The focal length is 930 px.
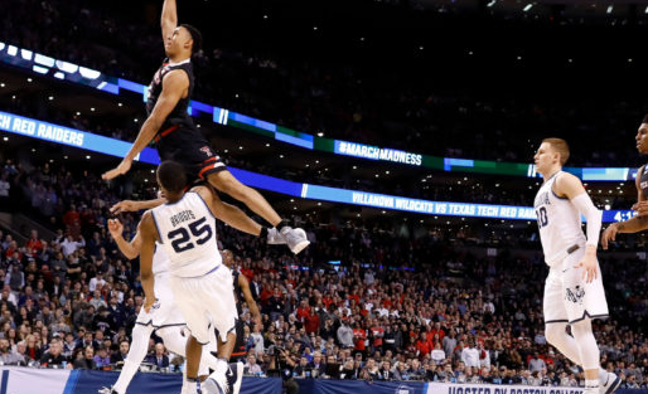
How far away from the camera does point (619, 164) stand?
39.7 meters

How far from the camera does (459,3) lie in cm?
3836

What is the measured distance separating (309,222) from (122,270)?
652 inches

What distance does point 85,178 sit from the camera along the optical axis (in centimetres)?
2902

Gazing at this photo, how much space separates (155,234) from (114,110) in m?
27.0

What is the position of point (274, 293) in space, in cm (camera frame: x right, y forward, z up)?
(-117, 2239, -232)

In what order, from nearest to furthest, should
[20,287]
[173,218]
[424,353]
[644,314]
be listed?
1. [173,218]
2. [20,287]
3. [424,353]
4. [644,314]

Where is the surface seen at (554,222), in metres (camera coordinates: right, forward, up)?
(1.79, 7.11, -0.20)

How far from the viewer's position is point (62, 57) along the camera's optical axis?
1129 inches

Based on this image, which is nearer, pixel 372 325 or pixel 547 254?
pixel 547 254

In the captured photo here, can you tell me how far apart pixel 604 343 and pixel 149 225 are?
25018 millimetres

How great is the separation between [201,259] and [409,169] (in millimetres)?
33583

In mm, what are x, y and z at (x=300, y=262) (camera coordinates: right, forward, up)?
(-717, 29392, -2061)

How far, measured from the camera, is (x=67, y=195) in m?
25.9

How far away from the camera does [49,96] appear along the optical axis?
3114 centimetres

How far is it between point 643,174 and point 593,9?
3388 centimetres

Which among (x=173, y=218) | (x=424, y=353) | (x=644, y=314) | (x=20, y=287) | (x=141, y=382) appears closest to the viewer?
(x=173, y=218)

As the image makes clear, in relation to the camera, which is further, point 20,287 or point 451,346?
point 451,346

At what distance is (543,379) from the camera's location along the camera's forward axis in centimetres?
2247

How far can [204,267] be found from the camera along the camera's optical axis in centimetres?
632

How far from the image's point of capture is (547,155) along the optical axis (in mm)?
7268

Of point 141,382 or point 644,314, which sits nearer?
point 141,382

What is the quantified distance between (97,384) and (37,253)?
254 inches
